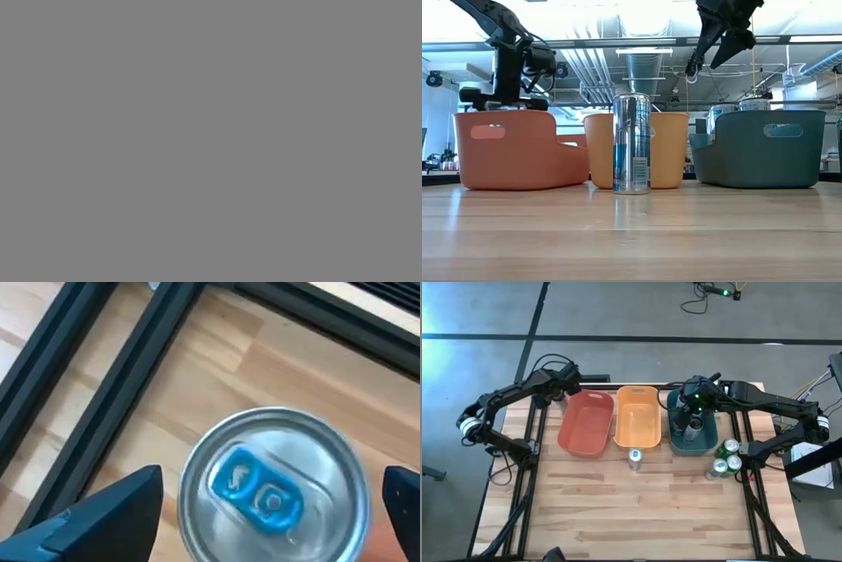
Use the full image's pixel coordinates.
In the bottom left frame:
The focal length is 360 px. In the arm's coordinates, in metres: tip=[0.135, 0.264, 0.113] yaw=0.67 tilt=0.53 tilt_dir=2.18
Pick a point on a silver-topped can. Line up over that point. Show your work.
Silver-topped can: at (272, 505)
Spot straight below the gripper: (275, 480)
Offset right in the image: about -0.002 m
Offset up in the image: about -0.007 m
Image right, in the arm's axes = (cos(yaw), sin(yaw)) = (cos(0.67), sin(0.67)) = (0.784, 0.621)
Image up, in the arm's axes = (-sin(yaw), cos(yaw)) = (-0.621, 0.784)
Move = offset right * image right + offset up * image up = -0.002 * (0.784, 0.621) + (-0.007) * (-0.621, 0.784) = (0.003, -0.007) m
Goal = tip + move = (0.135, 0.264) + (0.003, -0.007) = (0.138, 0.257) m
Distance to move = sqrt(0.003^2 + (-0.007)^2) = 0.008 m
Lined up to begin with (within 0.02 m)? 0.008 < 0.02, so yes
